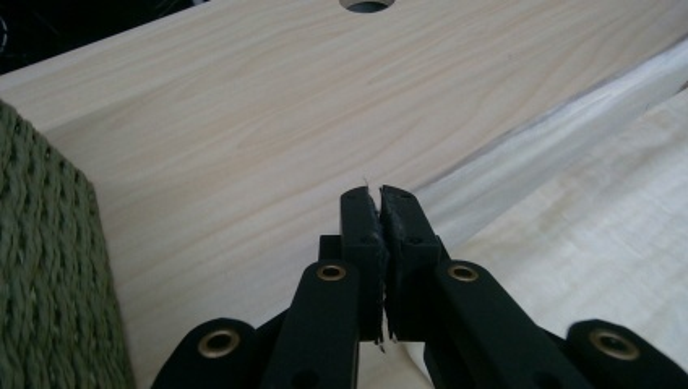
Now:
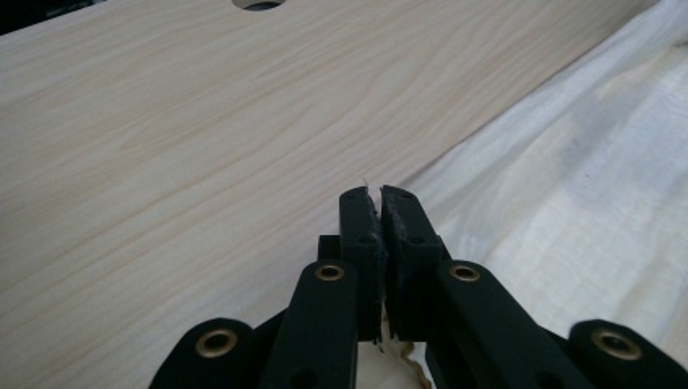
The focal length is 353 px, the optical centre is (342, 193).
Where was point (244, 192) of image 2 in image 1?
hidden
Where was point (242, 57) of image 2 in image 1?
[350, 62]
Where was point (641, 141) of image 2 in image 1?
out of view
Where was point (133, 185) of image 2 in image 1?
[250, 184]
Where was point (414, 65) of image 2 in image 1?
[529, 83]
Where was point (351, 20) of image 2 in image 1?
[461, 28]
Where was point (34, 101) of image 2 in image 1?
[163, 93]
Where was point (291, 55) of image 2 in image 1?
[398, 63]
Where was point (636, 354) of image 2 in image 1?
on the gripper
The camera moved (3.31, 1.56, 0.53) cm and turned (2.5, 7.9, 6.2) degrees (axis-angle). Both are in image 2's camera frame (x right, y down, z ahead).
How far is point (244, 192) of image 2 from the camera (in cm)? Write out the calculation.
Match in image 1: hidden, so can't triangulate
Estimated depth ~ 19.0 cm
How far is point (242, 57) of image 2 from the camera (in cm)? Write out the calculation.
Match in image 1: (350, 62)
Lens distortion: small
Corrected for the turn = (350, 62) rotated by (-2.5, -7.9, -6.2) degrees = (288, 81)
Shift in x = 288 - 242 = 46 px
Pixels from centre = 288 - 342 = -54 px
Depth = (focal length * move right - pixels from centre * move ahead) / shift = (353 * 3.31 - (-54) * 0.53) / 46 = (1168.43 - (-28.62)) / 46 = 1197.05 / 46 = 26.0 cm
